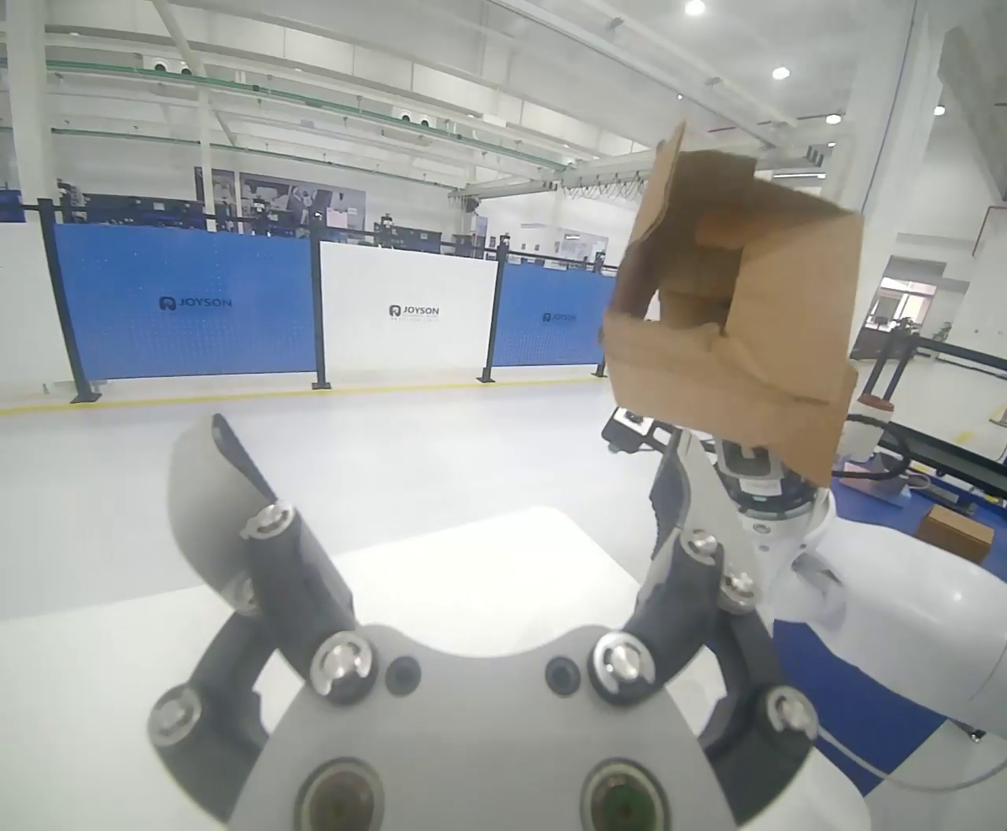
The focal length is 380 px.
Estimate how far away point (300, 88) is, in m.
4.824
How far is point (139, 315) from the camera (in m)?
2.279
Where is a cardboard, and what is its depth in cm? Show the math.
Location: (753, 267)
Edges: (706, 431), (784, 187)
Size in pixels = √((784 - 706)² + (431 - 187)²) = 256 px
True size ≈ 9.2 cm
Depth = focal length · true size / size in pixels = 380 · 9.2 / 256 = 13.7 cm
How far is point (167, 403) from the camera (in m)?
2.410
